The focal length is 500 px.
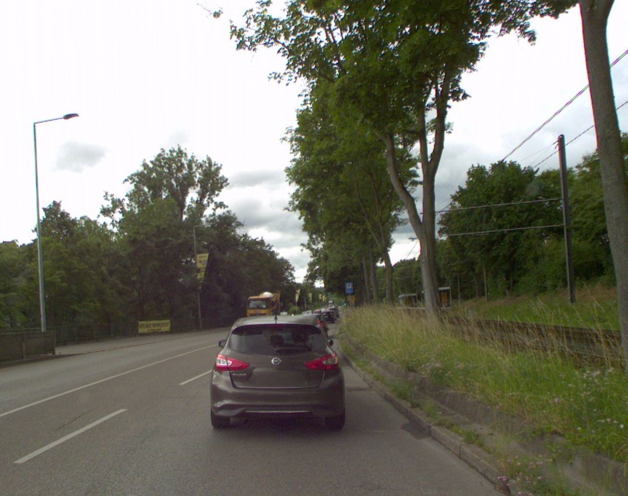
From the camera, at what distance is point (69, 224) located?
37148 millimetres

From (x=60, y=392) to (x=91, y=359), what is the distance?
8.34m

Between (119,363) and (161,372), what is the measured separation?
322 cm

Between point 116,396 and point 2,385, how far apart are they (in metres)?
3.80

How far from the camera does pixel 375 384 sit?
9682 millimetres

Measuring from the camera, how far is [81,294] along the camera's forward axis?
3130 cm

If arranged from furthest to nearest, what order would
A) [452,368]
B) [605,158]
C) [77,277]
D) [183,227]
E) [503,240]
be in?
[183,227], [503,240], [77,277], [452,368], [605,158]

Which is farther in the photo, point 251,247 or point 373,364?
point 251,247

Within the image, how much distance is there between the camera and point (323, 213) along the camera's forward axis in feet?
84.2

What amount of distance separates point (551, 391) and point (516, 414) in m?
0.64

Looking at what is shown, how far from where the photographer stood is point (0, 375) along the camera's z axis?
39.8 ft

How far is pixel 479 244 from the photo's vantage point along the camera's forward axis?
1992 inches

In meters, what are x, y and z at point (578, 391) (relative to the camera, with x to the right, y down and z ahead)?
(2.27, 1.26, 4.65)

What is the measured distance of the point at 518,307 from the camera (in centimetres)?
4060

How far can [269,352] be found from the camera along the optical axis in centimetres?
607

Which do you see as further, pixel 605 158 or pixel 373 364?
pixel 373 364

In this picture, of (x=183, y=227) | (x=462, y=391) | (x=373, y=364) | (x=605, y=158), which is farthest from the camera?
(x=183, y=227)

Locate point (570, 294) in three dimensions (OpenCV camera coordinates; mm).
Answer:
(16962, 3393, 36820)

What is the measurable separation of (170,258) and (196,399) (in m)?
38.1

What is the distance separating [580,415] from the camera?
14.3 feet

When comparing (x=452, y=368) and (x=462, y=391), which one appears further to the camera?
(x=452, y=368)

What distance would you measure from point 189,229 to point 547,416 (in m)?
51.2

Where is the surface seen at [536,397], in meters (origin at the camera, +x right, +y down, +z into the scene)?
(2.05, 1.41, 4.91)
